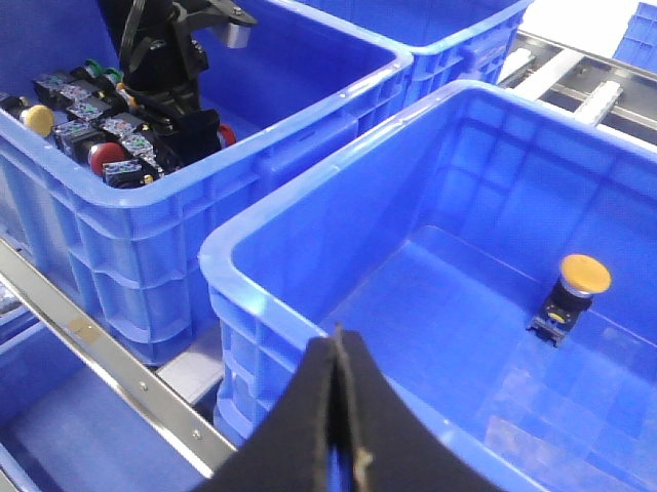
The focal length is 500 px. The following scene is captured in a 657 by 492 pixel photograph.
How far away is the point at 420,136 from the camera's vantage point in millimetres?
406

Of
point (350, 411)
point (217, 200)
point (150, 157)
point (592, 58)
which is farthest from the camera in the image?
point (592, 58)

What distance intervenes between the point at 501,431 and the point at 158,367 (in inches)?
10.23

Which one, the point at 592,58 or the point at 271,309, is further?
the point at 592,58

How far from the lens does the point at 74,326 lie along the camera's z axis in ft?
1.260

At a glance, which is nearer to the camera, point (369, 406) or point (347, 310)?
point (369, 406)

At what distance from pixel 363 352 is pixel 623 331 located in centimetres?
45.0

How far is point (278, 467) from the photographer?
0.066m

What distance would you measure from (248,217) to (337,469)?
0.191 m

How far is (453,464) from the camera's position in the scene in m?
0.066

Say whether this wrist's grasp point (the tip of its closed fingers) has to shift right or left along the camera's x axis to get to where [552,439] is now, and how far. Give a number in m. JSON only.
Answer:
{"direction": "right", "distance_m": 0.168}

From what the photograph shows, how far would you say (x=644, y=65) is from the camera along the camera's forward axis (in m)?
1.266

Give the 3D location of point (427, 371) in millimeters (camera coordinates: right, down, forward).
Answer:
(83, 111, 411)

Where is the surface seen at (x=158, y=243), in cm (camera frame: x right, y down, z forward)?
(-10.1, 0.6, 30.7)

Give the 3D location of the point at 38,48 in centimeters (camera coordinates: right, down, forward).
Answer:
(-33.7, -21.8, 59.9)

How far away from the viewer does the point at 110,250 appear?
12.34 inches

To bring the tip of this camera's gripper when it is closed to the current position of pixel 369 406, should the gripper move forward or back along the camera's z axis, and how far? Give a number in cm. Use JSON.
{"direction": "back", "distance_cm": 3.5}

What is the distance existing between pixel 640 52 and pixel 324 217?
129.1 centimetres

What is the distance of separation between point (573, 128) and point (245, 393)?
0.324m

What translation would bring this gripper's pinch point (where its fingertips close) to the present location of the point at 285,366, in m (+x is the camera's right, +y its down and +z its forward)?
(-0.022, 0.031, 0.125)

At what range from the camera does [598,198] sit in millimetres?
422

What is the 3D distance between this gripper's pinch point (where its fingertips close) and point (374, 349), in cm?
31.1

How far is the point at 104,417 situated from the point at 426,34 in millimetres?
909

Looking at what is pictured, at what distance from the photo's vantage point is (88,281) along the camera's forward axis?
14.48 inches

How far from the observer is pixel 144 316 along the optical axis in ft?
1.124

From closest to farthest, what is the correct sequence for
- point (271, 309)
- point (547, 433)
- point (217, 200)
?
point (271, 309)
point (217, 200)
point (547, 433)
